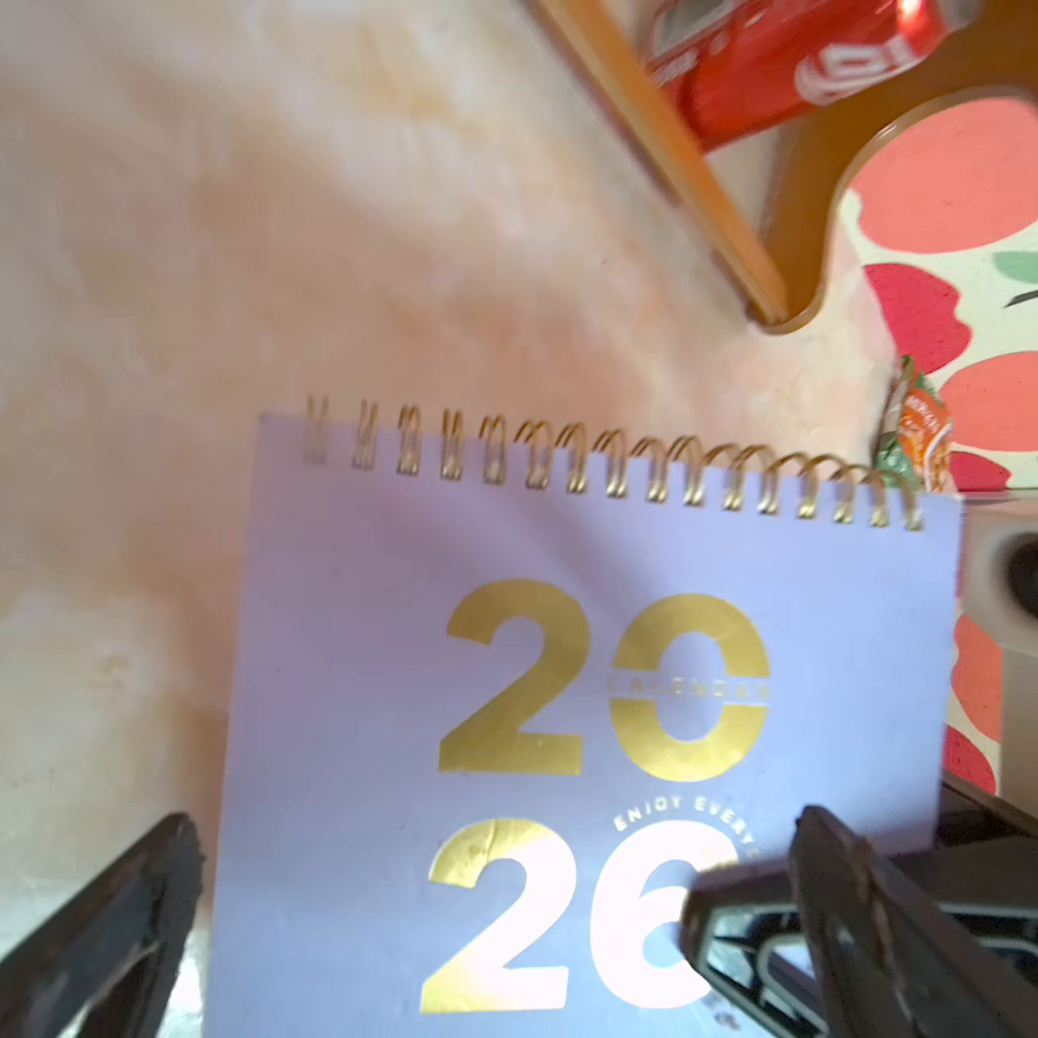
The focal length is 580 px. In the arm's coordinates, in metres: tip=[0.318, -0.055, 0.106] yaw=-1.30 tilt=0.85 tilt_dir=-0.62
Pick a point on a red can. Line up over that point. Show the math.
Red can: pixel (746, 62)
Where the gripper would land: (423, 798)
Gap right in the picture ~ 0.169 m
Gap up in the picture ~ 0.222 m
Picture right, in the arm's axes = (cos(yaw), sin(yaw)) = (cos(-1.30), sin(-1.30)) = (0.267, -0.964)
Picture up, in the arm's axes = (-sin(yaw), cos(yaw)) = (0.964, 0.267)
Move = gap right * picture right + gap up * picture up = 0.169 * (0.267, -0.964) + 0.222 * (0.964, 0.267) = (0.259, -0.104) m
New position = tip + move = (0.318, -0.055) + (0.259, -0.104) = (0.577, -0.159) m
Length of the move = sqrt(0.259**2 + (-0.104)**2) = 0.279 m
Lined up before moving (within 0.02 m)? 0.279 >= 0.02, so no
